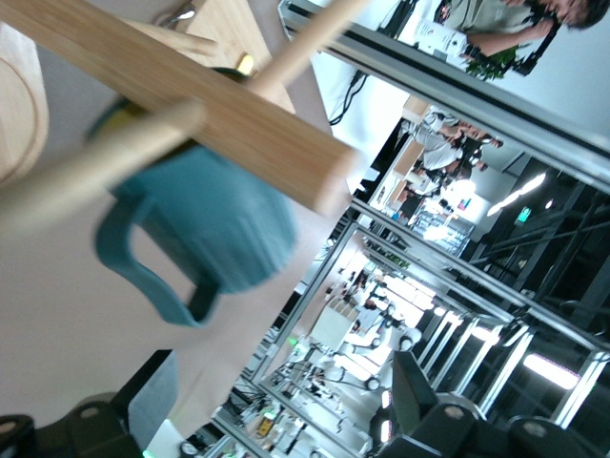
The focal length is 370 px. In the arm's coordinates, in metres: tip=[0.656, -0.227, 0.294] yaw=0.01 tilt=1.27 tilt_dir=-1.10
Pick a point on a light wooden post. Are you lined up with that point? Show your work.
Light wooden post: pixel (190, 106)
Spot straight below the gripper: (199, 312)
Gap right in the image ≈ 0.044 m (as if seen from straight overhead; perspective puts the point's pixel left of the landing spot)
Gap up in the image ≈ 0.091 m
Image right, in the arm's axes = (cos(yaw), sin(yaw)) = (cos(0.01), sin(0.01)) = (1.000, 0.010)
Image up, in the arm's axes = (-sin(yaw), cos(yaw)) = (-0.010, 1.000)
Move = gap right × image right + gap up × image up = 0.044 × (1.000, 0.010) + 0.091 × (-0.010, 1.000) = (0.043, 0.091) m
Target = tip + move = (0.656, -0.227) + (0.043, 0.091) = (0.699, -0.136) m
Length of the move = √(0.043² + 0.091²) = 0.101 m
Lined up (within 0.02 m)? 0.101 ≥ 0.02, so no
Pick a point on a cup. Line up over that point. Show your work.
Cup: pixel (206, 229)
Spot straight below the gripper: (199, 312)
Gap right in the image ≈ 0.027 m
Gap up in the image ≈ 0.037 m
Image right, in the arm's axes = (cos(yaw), sin(yaw)) = (cos(0.01), sin(0.01)) = (1.000, 0.010)
Image up, in the arm's axes = (-sin(yaw), cos(yaw)) = (-0.010, 1.000)
Move = gap right × image right + gap up × image up = 0.027 × (1.000, 0.010) + 0.037 × (-0.010, 1.000) = (0.027, 0.037) m
Target = tip + move = (0.656, -0.227) + (0.027, 0.037) = (0.683, -0.190) m
Length of the move = √(0.027² + 0.037²) = 0.046 m
Lined up before the move (within 0.02 m)? 0.046 ≥ 0.02, so no
